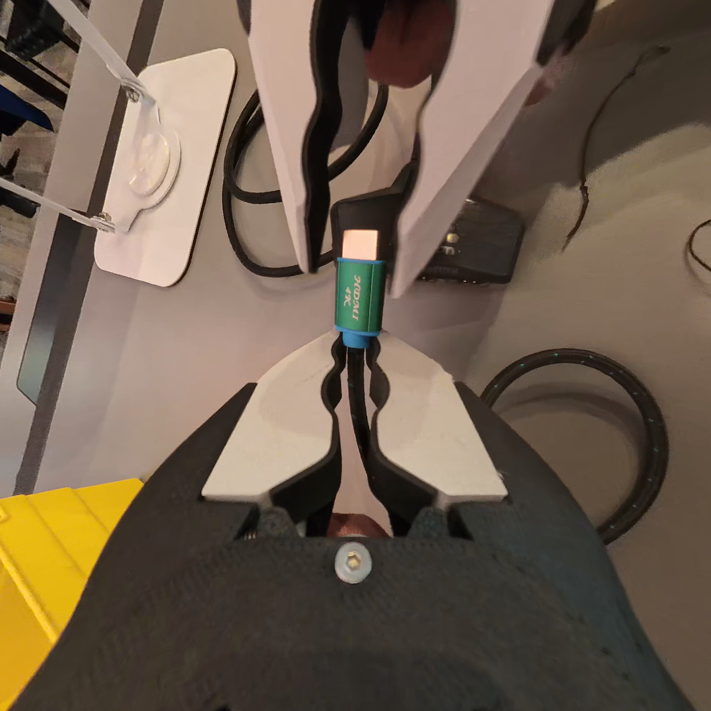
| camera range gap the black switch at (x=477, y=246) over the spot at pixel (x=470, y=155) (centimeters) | 6.3 |
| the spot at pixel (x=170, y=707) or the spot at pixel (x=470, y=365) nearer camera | spot at pixel (x=170, y=707) |
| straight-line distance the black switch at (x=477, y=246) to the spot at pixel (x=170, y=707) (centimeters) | 16.0 |
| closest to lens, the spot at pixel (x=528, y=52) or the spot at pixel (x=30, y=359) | spot at pixel (x=528, y=52) |
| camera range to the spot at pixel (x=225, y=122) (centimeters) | 27.3 |
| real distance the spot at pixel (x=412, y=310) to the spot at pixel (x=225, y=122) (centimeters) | 25.6 |
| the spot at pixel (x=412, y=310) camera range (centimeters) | 18.6 |
